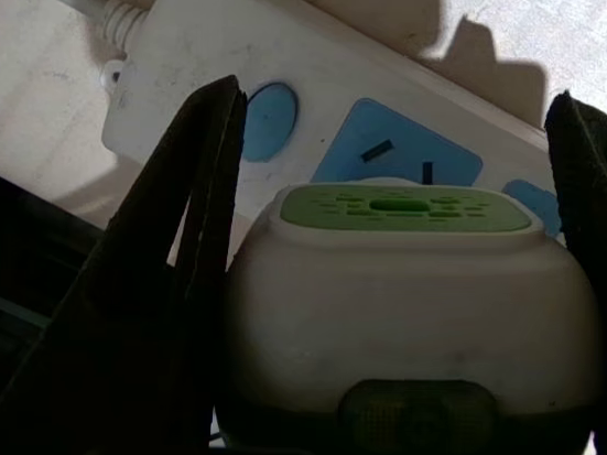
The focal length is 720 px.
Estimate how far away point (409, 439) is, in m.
0.073
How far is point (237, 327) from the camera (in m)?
0.079
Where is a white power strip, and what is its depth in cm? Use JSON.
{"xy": [375, 121], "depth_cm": 17.3}
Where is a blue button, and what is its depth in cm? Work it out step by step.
Position in the image: (272, 110)
Edge pixels: (265, 161), (276, 82)
Span in pixels = sqrt((276 - 265)^2 + (161 - 82)^2) = 80 px
Real span ≈ 1.9 cm
Depth = focal length * real span / span in pixels = 720 * 1.9 / 80 = 17.1 cm
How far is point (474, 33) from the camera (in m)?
0.195
